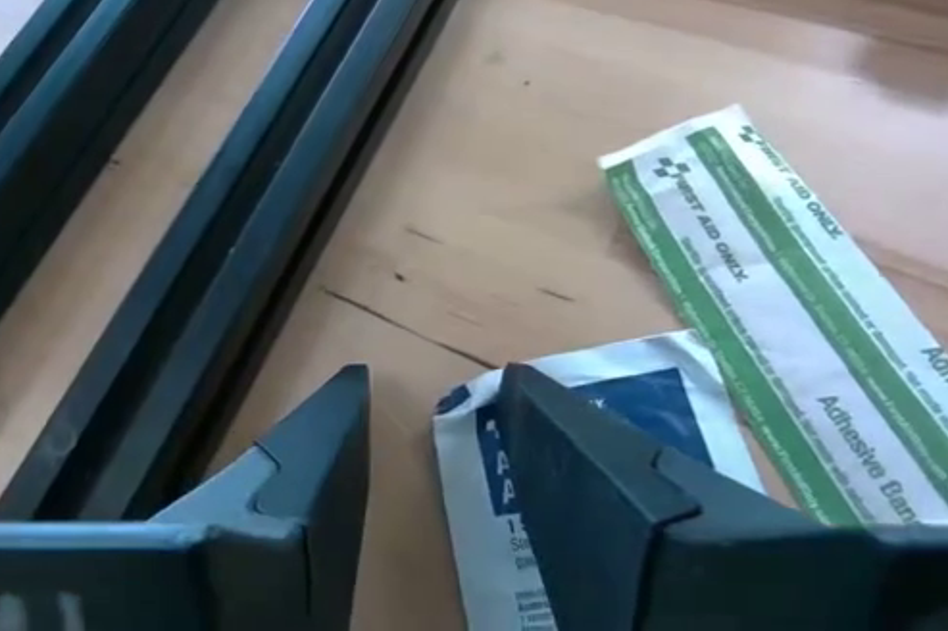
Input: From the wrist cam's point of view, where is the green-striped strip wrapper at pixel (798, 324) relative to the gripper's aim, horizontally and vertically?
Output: Correction is 59 mm right and 14 mm up.
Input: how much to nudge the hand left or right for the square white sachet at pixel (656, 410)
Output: My estimate is 34 mm right.
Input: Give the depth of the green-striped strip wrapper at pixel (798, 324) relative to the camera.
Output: I'd say 105 mm.
